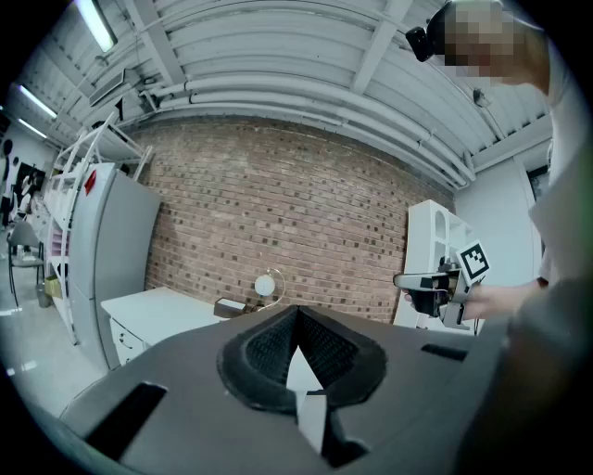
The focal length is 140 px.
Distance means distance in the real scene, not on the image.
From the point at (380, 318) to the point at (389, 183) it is 133.7 centimetres.
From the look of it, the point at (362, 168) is 122.8 centimetres from the camera.
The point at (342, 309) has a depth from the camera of 104.5 centimetres.
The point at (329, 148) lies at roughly 121.0 centimetres from the camera.
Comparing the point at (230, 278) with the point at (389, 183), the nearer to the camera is the point at (230, 278).
